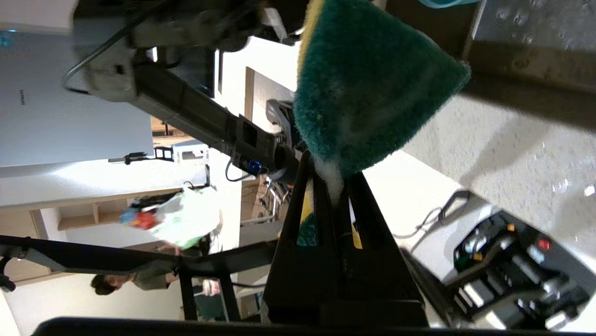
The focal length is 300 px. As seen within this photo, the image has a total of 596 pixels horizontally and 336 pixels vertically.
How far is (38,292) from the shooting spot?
9.532ft

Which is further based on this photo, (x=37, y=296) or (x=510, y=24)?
(x=37, y=296)

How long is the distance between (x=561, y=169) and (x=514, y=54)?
0.304 m

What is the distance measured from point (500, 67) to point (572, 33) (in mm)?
100

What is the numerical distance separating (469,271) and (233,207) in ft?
3.440

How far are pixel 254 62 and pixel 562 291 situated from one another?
3.922ft

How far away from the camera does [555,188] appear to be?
281 millimetres

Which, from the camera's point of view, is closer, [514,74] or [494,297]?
[514,74]

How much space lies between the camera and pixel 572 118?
0.891 feet

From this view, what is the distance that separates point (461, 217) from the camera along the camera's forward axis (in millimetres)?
1059

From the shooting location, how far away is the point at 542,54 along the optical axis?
1.487 ft

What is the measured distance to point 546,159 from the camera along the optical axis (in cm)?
28.5

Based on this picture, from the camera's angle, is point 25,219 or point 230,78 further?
point 25,219

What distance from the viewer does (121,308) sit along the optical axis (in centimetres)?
325.0

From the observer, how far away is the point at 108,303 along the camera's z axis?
125.50 inches

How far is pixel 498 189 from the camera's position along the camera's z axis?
0.328 metres

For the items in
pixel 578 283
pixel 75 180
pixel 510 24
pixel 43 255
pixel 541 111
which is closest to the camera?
pixel 43 255

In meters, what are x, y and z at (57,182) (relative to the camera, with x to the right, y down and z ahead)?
(-2.066, 0.108, 2.549)

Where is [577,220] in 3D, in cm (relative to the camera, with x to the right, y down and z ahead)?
(25.3, 4.6, 26.9)

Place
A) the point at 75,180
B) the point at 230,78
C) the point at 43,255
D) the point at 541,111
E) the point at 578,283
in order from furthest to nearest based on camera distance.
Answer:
the point at 75,180 > the point at 230,78 > the point at 578,283 > the point at 541,111 > the point at 43,255

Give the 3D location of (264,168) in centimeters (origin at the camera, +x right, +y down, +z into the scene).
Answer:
(-7.1, -0.3, 62.3)

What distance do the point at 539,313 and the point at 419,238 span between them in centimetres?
44.8

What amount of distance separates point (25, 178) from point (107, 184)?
0.575 metres
